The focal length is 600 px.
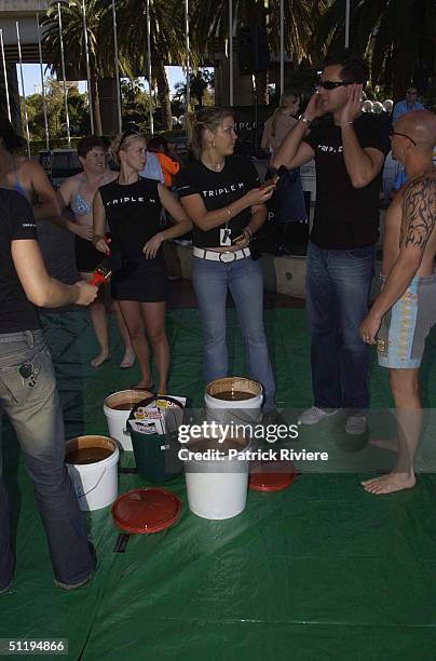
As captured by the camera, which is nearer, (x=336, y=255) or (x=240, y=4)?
(x=336, y=255)

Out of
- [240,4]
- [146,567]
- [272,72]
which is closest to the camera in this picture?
[146,567]

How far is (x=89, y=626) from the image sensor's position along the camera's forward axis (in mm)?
2484

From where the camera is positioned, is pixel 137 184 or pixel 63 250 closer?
pixel 137 184

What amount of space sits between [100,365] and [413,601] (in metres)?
3.41

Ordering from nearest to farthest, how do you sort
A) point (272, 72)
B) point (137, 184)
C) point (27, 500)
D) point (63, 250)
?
point (27, 500)
point (137, 184)
point (63, 250)
point (272, 72)

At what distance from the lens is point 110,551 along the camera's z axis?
9.66 ft

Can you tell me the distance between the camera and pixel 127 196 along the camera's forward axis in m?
4.03

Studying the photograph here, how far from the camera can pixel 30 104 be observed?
60.7m

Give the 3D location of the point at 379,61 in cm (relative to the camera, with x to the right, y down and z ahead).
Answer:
(464, -774, 1739)

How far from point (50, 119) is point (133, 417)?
51.5 metres

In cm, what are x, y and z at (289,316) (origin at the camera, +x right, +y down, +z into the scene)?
(77, -14, 650)

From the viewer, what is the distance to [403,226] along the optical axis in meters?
2.88

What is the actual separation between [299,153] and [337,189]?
36 centimetres

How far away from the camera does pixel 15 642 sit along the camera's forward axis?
243 centimetres

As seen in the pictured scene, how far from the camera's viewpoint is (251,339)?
388 centimetres

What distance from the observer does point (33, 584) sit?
274cm

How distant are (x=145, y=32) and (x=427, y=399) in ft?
85.1

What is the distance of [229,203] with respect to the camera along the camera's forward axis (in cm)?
366

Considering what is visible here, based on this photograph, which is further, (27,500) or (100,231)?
(100,231)

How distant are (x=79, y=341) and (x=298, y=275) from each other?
280 centimetres

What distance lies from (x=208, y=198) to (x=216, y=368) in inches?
42.7

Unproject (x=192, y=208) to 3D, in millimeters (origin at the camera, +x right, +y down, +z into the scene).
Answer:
(-152, -727, 3621)
